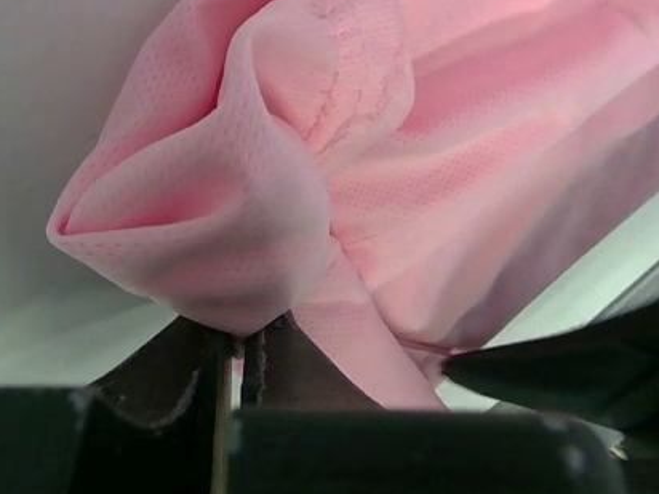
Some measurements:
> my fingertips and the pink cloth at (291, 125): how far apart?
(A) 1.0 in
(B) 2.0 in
(B) 2.0 in
